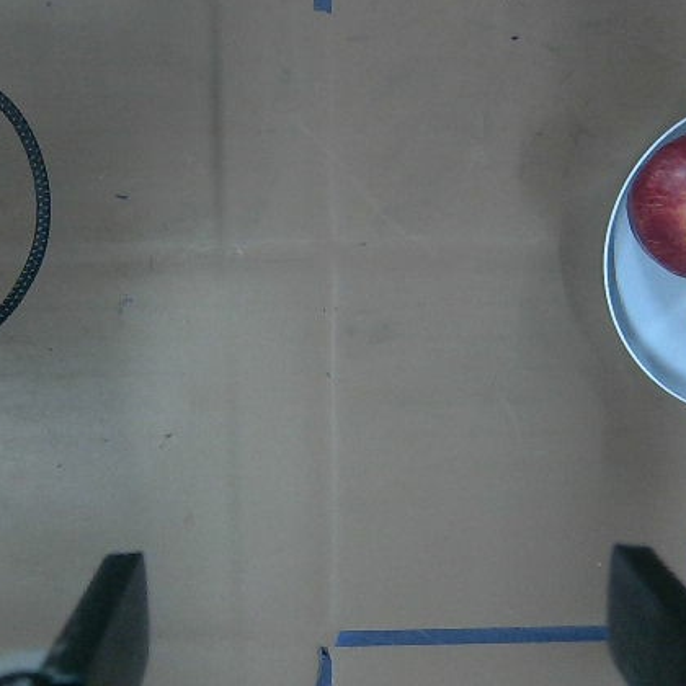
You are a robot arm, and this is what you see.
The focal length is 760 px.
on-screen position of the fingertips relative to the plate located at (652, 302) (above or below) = below
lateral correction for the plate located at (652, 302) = 18 cm right
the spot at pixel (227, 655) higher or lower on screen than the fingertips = lower
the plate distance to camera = 43 cm
